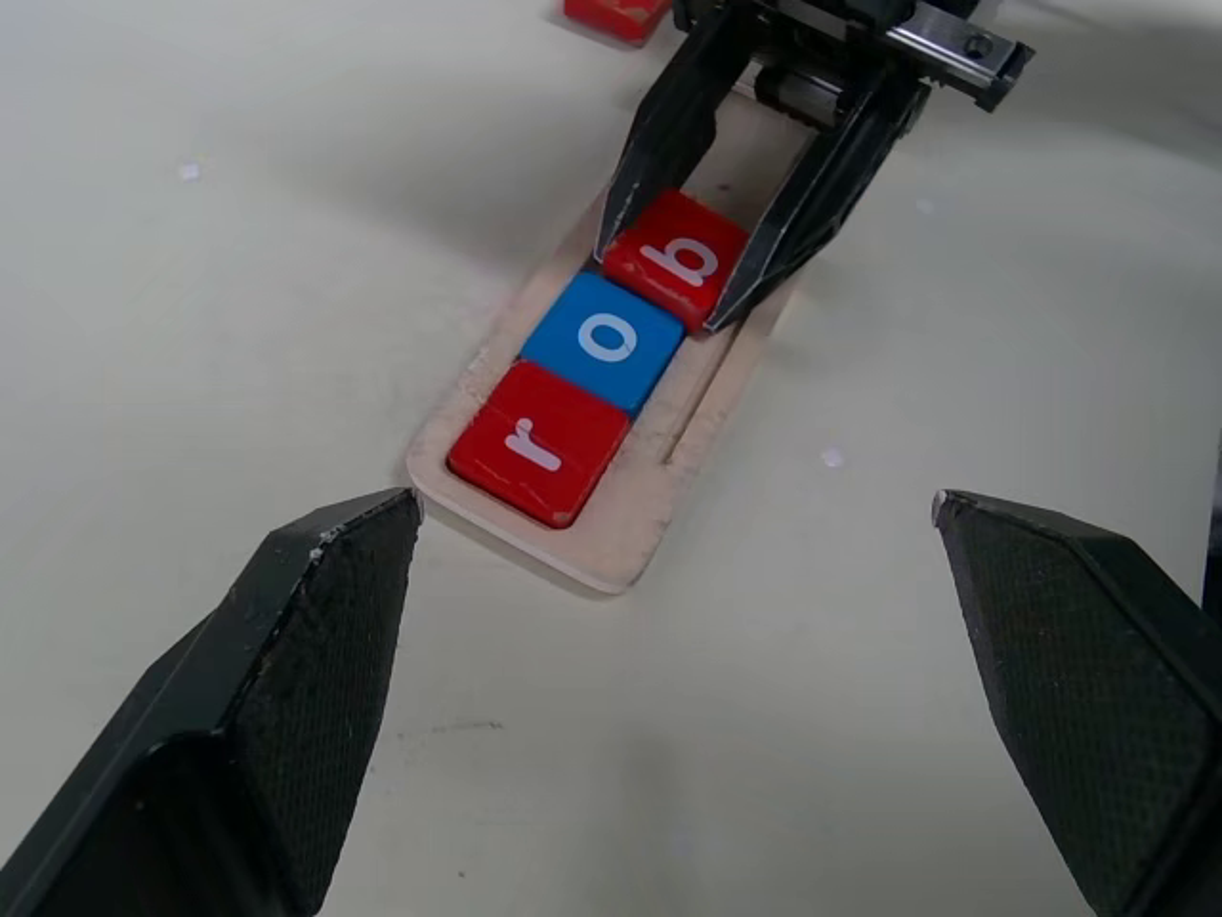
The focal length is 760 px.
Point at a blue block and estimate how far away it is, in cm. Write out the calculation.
Position in the image: (600, 339)
Opposite edges: (551, 311), (664, 372)
Apparent size = sqrt((664 - 551)**2 + (372 - 311)**2) = 128 px
Actual size ~ 3.2 cm
Distance = focal length * actual size / apparent size = 760 * 3.2 / 128 = 19.0 cm
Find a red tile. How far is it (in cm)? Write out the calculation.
Position in the image: (541, 444)
Opposite edges: (481, 409), (598, 477)
Apparent size = sqrt((598 - 481)**2 + (477 - 409)**2) = 135 px
Actual size ~ 3.2 cm
Distance = focal length * actual size / apparent size = 760 * 3.2 / 135 = 18.0 cm
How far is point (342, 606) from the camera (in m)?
0.076
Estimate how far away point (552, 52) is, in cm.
24.1
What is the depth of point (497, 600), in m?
0.162
